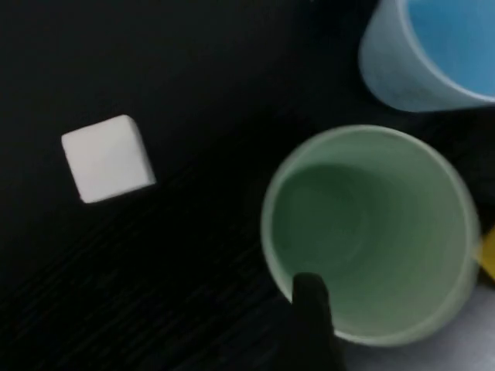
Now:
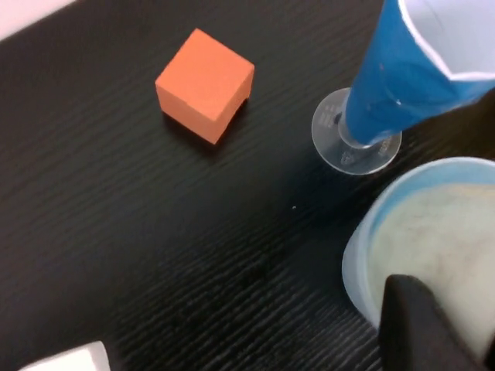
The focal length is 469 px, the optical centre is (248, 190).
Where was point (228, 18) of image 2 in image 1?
out of view
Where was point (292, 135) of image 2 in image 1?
out of view
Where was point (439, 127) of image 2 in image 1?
out of view
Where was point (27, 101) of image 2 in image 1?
out of view
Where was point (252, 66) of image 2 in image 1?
out of view
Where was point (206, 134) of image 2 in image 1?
out of view
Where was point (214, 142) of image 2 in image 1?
out of view
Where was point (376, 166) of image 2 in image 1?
out of view
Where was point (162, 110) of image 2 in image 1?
out of view
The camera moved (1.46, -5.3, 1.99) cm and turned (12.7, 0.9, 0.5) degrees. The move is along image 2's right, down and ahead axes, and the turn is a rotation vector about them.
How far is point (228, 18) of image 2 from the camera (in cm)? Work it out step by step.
Match in image 1: out of view, so can't triangulate
Depth by eye: about 30.8 cm
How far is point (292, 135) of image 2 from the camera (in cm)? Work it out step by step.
Match in image 1: out of view, so can't triangulate
Depth by eye: about 28.8 cm
